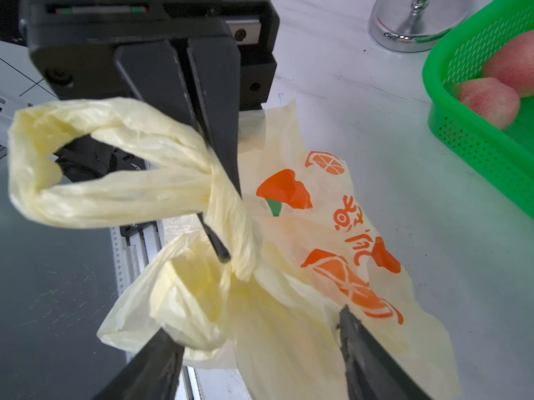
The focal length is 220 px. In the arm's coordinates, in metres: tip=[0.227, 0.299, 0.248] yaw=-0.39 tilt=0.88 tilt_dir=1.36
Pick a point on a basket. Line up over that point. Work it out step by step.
Basket: pixel (520, 166)
Going straight down, the gripper lands at: (297, 309)
Error right in the picture ≈ 0.225 m
Error up in the picture ≈ 0.122 m
Picture right, in the arm's axes = (cos(yaw), sin(yaw)) = (cos(-0.39), sin(-0.39)) = (0.925, -0.380)
Picture up, in the arm's axes = (-sin(yaw), cos(yaw)) = (0.380, 0.925)
Move = error right * picture right + error up * picture up = 0.225 * (0.925, -0.380) + 0.122 * (0.380, 0.925) = (0.254, 0.027) m
Target = tip + move = (0.227, 0.299) + (0.254, 0.027) = (0.481, 0.326) m
Length of the move = sqrt(0.254^2 + 0.027^2) = 0.255 m
Lined up before the move (within 0.02 m)? 0.255 >= 0.02, so no
